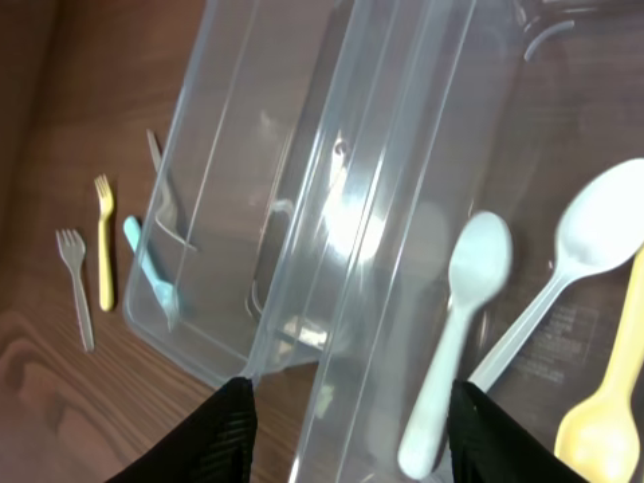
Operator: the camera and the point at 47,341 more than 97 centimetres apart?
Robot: No
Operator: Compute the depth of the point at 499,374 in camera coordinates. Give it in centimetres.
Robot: About 23.2 centimetres.
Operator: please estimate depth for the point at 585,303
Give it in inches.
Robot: That's 8.4 inches.
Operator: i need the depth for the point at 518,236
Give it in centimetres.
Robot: 24.1 centimetres or so.
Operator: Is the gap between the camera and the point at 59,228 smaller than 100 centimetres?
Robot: Yes
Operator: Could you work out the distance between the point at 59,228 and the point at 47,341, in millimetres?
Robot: Roughly 145 millimetres.
